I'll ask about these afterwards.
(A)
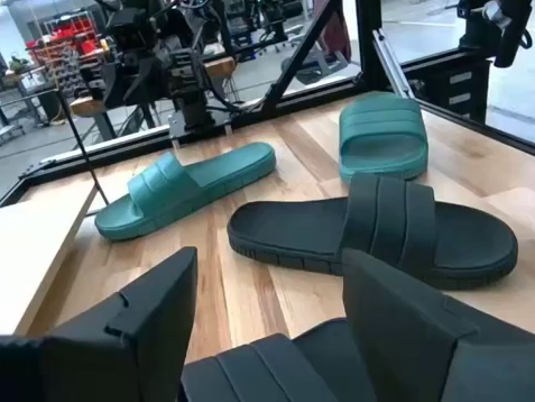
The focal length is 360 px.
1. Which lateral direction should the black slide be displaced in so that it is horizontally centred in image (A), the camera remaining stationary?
left
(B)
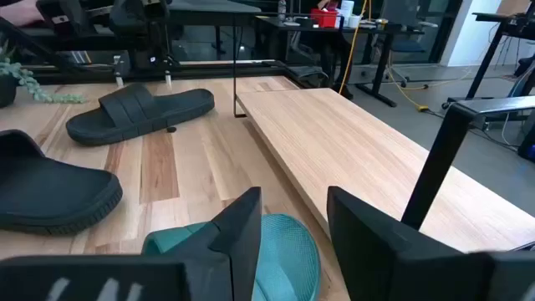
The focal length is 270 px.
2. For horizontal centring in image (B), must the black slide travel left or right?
right
